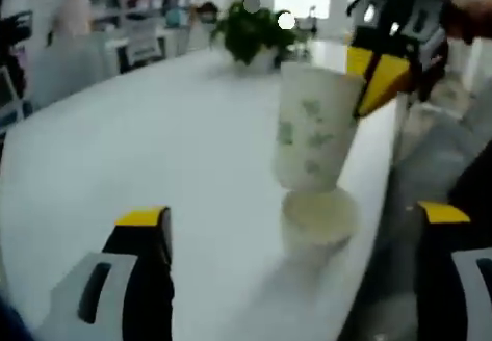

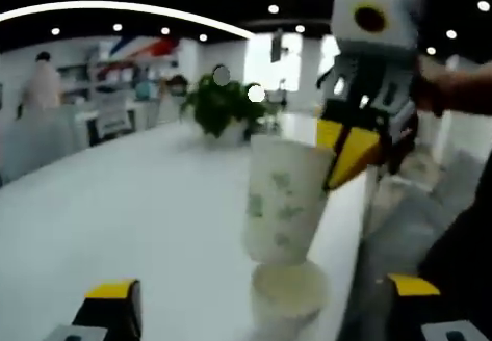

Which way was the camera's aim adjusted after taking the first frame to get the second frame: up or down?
up

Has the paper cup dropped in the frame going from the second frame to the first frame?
no

